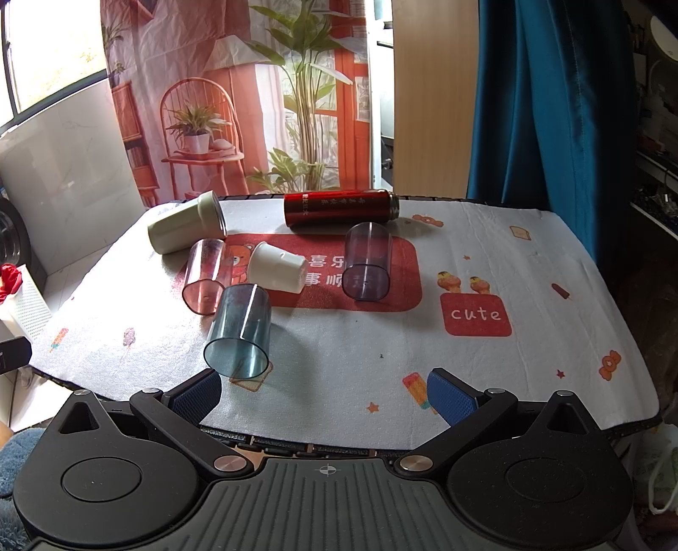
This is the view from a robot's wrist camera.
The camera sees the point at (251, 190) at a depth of 1200 millimeters.
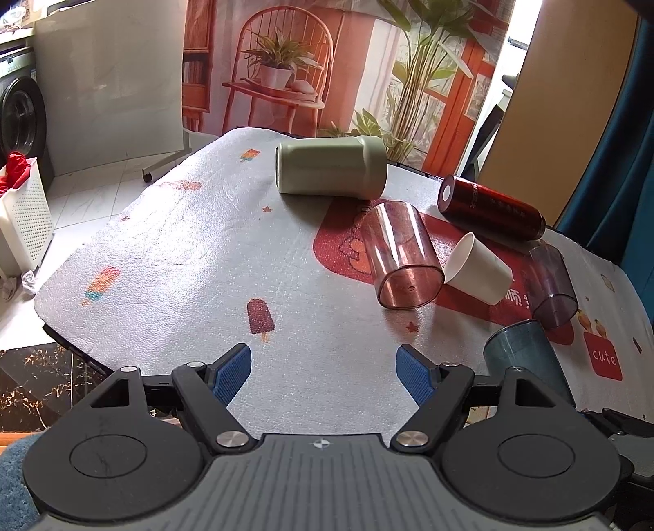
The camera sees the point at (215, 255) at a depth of 298 millimeters.
